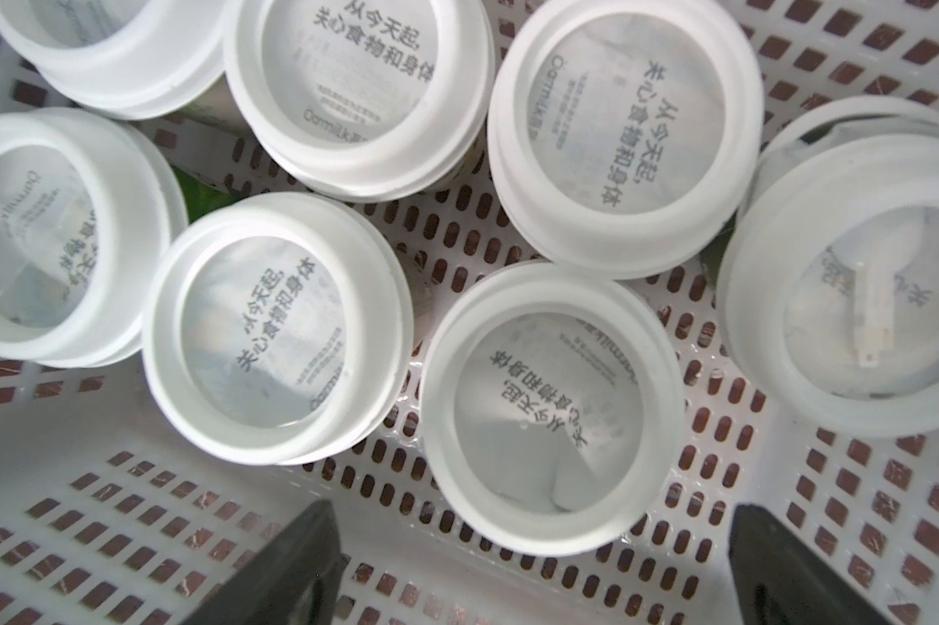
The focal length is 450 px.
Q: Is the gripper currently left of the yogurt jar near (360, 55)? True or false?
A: False
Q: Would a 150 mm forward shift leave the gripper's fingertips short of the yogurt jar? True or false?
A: False
